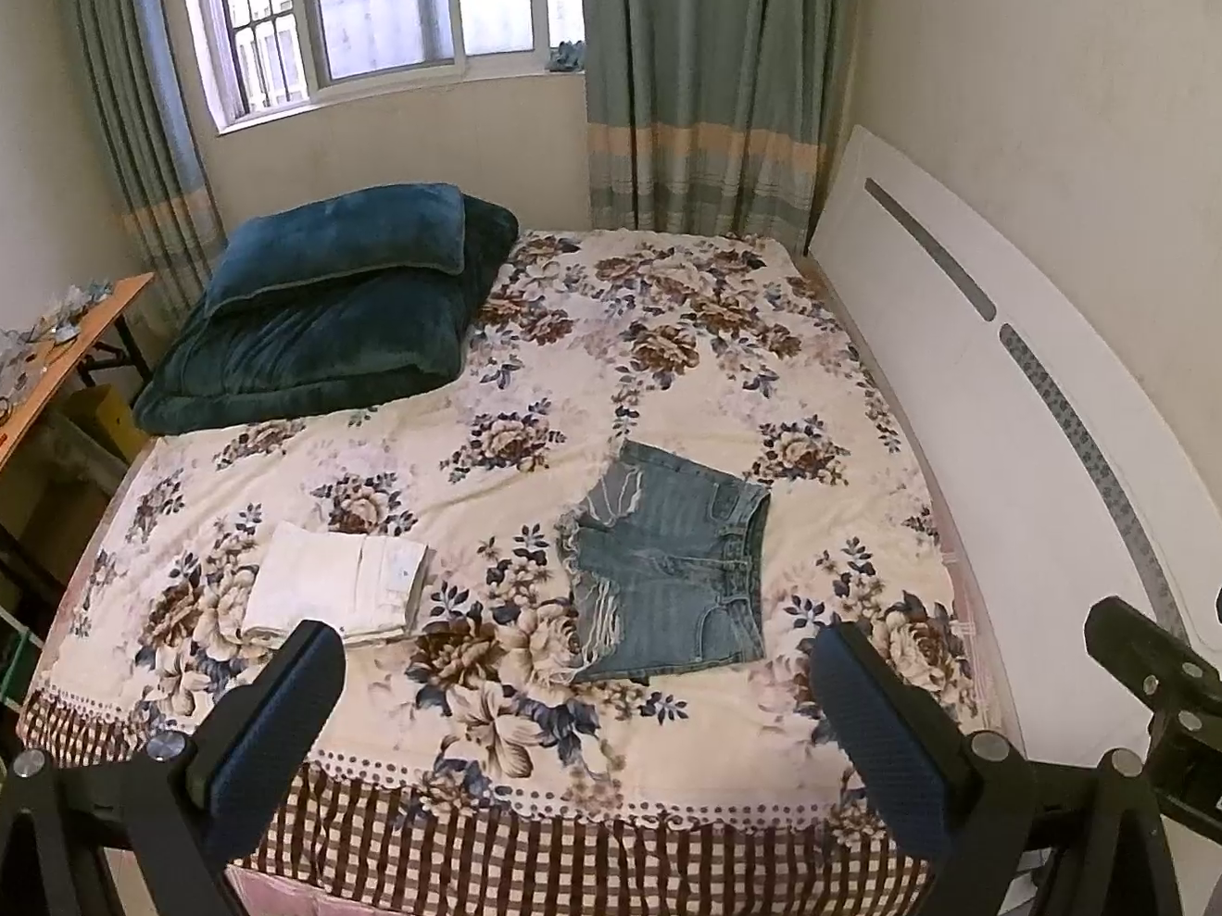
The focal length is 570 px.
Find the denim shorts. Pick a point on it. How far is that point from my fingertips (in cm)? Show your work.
Where the fingertips would meet: at (574, 607), depth ≈ 13.1 cm
Denim shorts: at (661, 550), depth ≈ 89.4 cm
Ahead = object depth - fingertip depth = 89.4 - 13.1 = 76.3 cm
Right of the fingertips ≈ 13.6 cm
Down from the fingertips ≈ 11.2 cm
Straight-line distance = √(ahead² + right² + down²) = √(76.3² + 13.6² + 11.2²) = 78.3 cm
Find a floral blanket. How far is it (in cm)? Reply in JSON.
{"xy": [480, 793], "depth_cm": 63.8}
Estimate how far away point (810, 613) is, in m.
0.805
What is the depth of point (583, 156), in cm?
166.0
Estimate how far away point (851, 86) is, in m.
1.371
